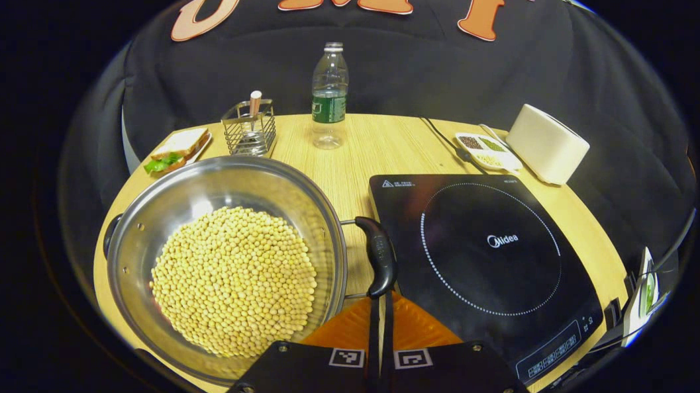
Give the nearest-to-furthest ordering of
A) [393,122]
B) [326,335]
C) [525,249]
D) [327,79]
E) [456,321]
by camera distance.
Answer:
[326,335] → [456,321] → [525,249] → [327,79] → [393,122]

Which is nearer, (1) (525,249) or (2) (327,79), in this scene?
(1) (525,249)

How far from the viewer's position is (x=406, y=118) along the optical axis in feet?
1.76

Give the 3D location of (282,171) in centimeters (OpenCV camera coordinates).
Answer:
(-7.1, -2.9, 20.8)

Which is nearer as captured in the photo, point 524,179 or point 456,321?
point 456,321

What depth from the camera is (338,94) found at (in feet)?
0.99

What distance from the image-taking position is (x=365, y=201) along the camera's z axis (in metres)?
0.27

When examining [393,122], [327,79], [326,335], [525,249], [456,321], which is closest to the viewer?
[326,335]

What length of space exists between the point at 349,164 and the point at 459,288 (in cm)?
26.5

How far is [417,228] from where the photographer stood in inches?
7.21

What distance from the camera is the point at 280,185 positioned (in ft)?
0.70

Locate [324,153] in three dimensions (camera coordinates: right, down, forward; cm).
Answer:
(-4.7, -8.7, 36.4)

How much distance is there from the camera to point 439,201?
210 mm

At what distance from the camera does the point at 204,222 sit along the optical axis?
0.695 feet

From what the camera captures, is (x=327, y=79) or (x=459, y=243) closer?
(x=459, y=243)

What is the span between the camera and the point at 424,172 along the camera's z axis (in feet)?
1.10

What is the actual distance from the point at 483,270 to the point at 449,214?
75 mm

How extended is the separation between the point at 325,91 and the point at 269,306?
331 mm

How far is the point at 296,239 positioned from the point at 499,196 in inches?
9.88

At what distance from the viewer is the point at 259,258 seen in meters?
0.19

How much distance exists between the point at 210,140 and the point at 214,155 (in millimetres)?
97

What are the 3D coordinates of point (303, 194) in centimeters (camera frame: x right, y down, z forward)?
(-4.5, -0.2, 19.7)

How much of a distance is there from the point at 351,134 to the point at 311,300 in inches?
14.53
